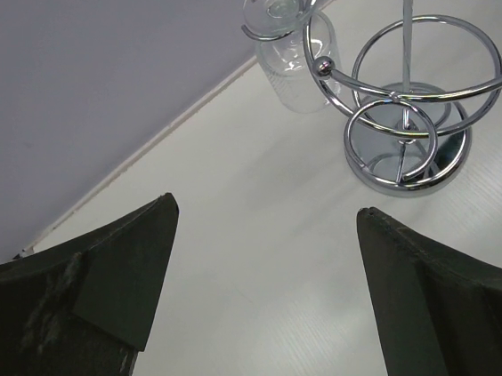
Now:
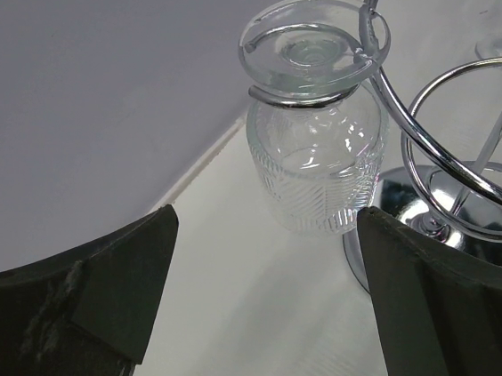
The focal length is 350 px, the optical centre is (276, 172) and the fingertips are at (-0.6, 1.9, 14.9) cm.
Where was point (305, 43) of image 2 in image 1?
[277, 2]
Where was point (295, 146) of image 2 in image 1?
[285, 61]
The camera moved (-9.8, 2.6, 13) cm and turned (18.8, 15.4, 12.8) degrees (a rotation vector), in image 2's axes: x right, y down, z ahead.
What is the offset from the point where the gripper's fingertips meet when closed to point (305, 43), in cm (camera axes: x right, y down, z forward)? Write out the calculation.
In image 1: (277, 2)
Lens distortion: small
Corrected for the turn = (277, 2) rotated by (-18.8, -15.4, -12.8) degrees = (161, 138)
Shift in x = 161 - 305 = -144 px
Pixels from centre = 161 - 276 = -115 px
Depth = (focal length * move right - pixels from centre * move ahead) / shift = (350 * (-9.8) - (-115) * 13) / (-144) = (-3430 - (-1495)) / (-144) = -1935 / (-144) = 13.4 cm
Right of the camera = (x - centre x) * depth / focal length = (305 - 276) * 13.4 / 350 = 1.1 cm
Down from the camera = (y - centre y) * depth / focal length = (43 - 172) * 13.4 / 350 = -4.9 cm
From the fingertips = (right, down, depth) - fingertips = (1.1, -4.9, 13.4) - (-0.6, 1.9, 14.9) = (1.7, -6.8, -1.5) cm
If I closed now, would that point be between the fingertips? no
